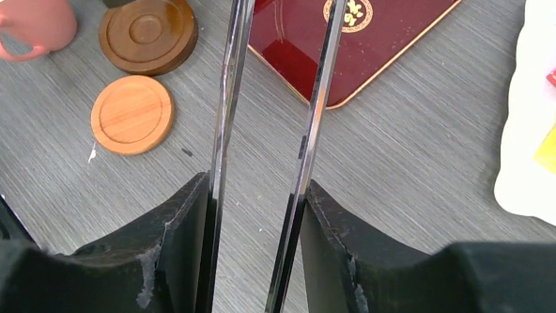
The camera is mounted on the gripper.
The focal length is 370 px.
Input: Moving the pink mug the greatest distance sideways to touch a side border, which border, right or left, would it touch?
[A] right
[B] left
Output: [A]
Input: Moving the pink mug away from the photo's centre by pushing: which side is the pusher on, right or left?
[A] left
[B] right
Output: [B]
